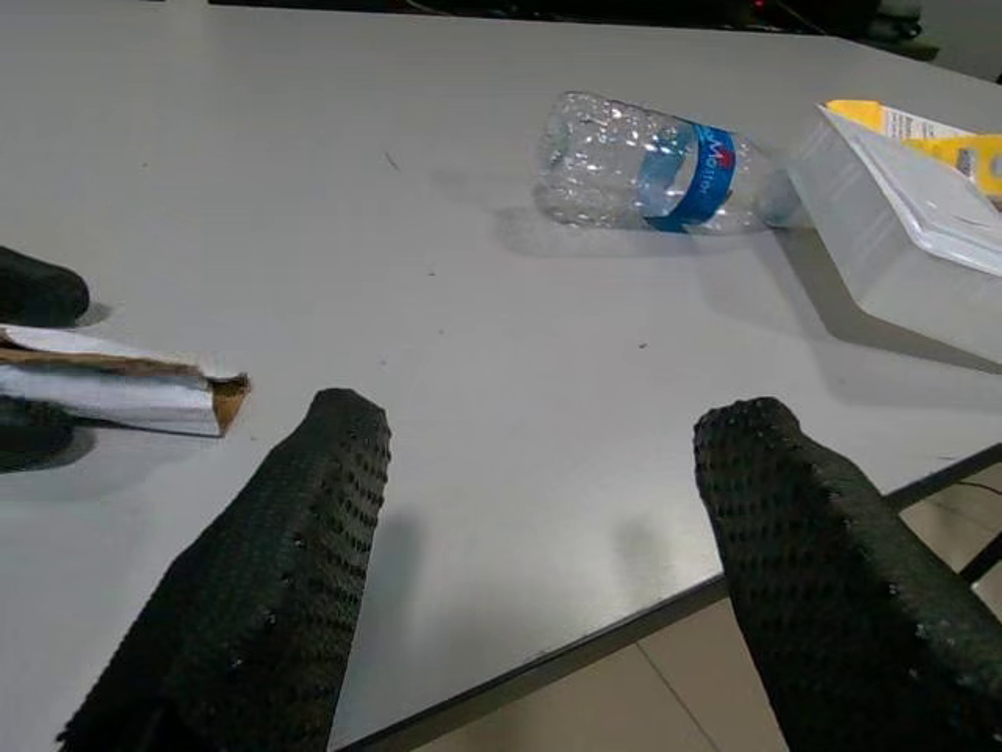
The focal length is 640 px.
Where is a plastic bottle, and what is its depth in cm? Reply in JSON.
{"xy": [620, 165], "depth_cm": 30.1}
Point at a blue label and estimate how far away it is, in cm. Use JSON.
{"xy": [708, 191], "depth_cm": 30.8}
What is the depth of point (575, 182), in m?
0.304
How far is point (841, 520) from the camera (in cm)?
6.7
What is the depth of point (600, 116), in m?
0.293
